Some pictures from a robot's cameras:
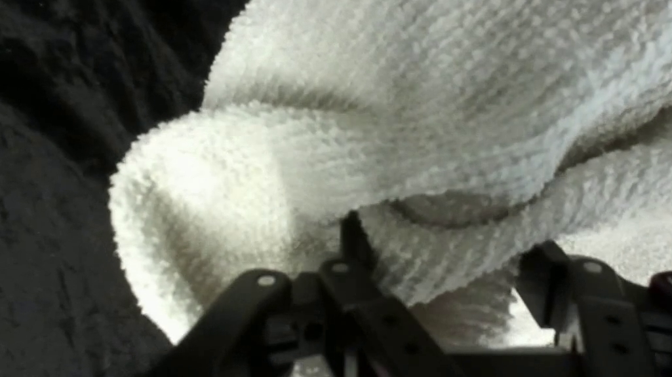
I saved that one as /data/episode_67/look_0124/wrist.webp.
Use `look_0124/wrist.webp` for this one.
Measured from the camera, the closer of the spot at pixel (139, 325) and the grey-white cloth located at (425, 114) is the grey-white cloth located at (425, 114).
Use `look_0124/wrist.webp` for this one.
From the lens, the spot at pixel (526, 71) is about 11.0 centimeters away.
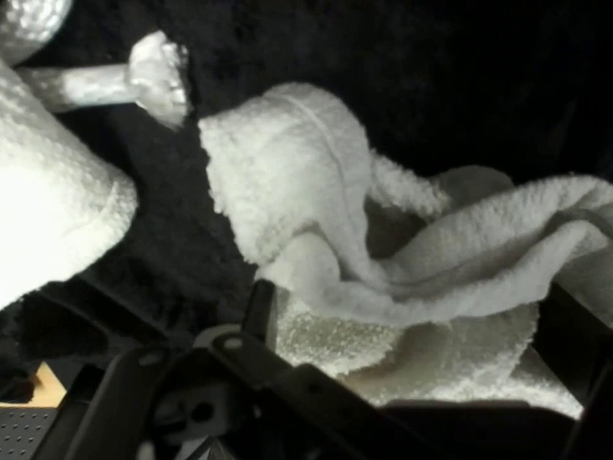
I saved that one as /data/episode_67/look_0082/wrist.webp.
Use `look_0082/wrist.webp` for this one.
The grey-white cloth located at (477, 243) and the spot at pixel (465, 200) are 1.5 centimeters apart.
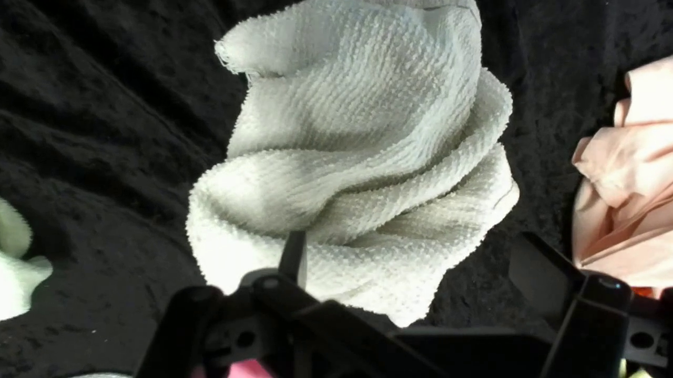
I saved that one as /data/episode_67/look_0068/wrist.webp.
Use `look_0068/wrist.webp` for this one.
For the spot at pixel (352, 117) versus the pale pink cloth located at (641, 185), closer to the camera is the spot at pixel (352, 117).
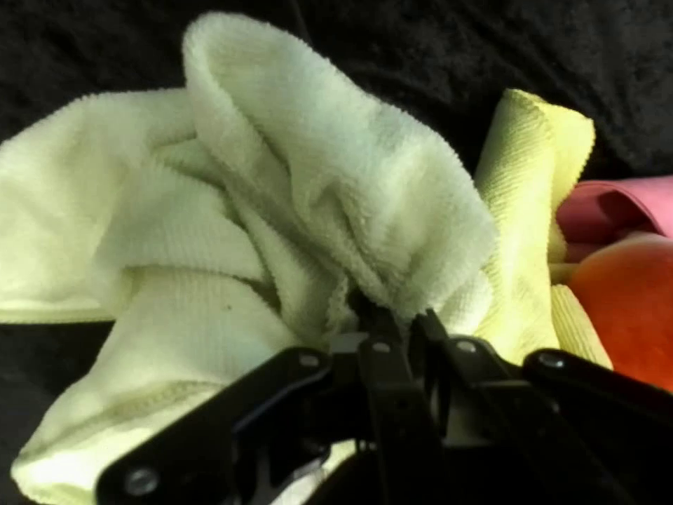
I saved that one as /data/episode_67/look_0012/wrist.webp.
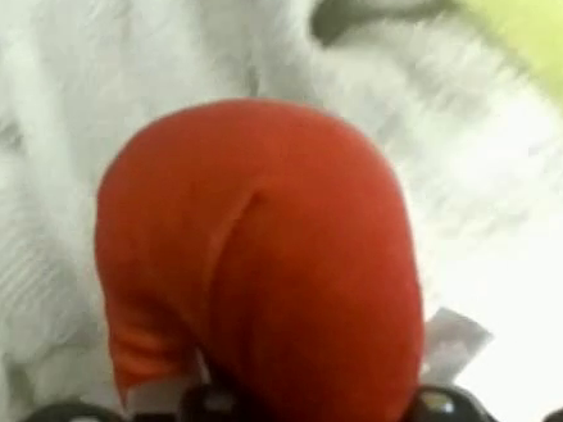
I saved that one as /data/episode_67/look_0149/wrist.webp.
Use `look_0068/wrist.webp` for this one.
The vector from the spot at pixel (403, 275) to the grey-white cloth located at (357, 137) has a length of 7.7 centimeters.
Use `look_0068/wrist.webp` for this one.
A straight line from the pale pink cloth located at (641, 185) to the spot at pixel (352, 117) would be 20.3 centimeters long.
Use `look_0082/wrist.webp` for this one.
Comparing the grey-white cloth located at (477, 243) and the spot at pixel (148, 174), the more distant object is the spot at pixel (148, 174).
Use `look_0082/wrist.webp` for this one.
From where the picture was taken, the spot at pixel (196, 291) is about 19.2 centimeters away.
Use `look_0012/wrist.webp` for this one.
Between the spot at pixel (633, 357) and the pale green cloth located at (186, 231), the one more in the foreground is the pale green cloth located at (186, 231).
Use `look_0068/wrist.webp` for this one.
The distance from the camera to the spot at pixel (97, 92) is 23.6 centimeters.
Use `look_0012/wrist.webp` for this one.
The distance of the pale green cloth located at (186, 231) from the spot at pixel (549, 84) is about 18.7 centimeters.
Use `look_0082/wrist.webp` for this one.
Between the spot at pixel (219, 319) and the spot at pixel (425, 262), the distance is 10.3 centimeters.
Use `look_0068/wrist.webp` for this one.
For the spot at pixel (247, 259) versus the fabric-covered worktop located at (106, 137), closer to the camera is the spot at pixel (247, 259).
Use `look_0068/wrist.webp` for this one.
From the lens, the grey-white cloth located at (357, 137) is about 20.3 centimeters away.
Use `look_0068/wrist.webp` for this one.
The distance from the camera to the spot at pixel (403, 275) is 20.2 centimeters.
